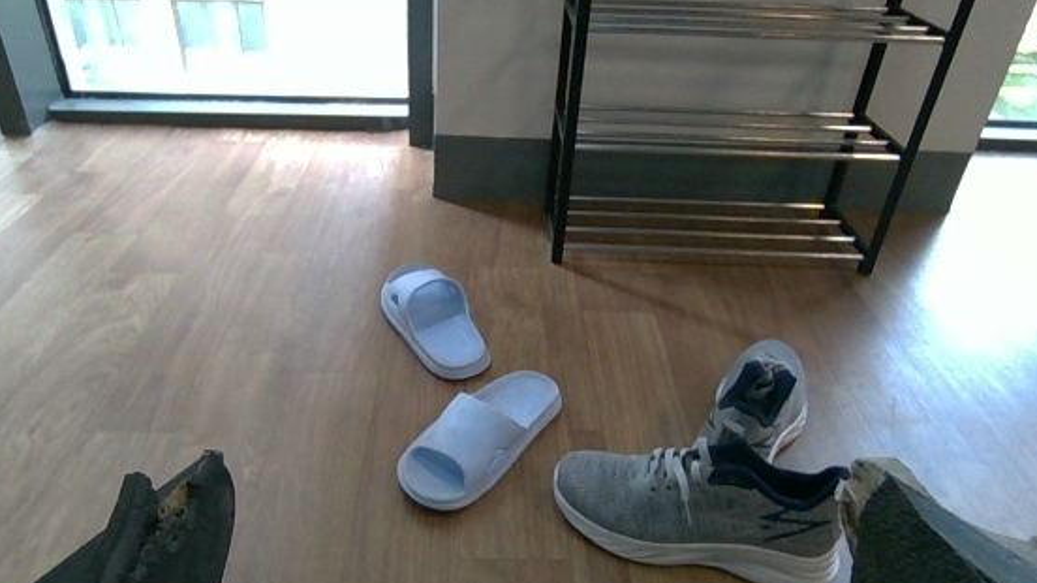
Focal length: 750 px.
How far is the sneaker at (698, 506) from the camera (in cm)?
70.6
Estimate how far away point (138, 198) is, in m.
1.470
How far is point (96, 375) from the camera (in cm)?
96.5
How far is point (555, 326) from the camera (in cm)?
106.4
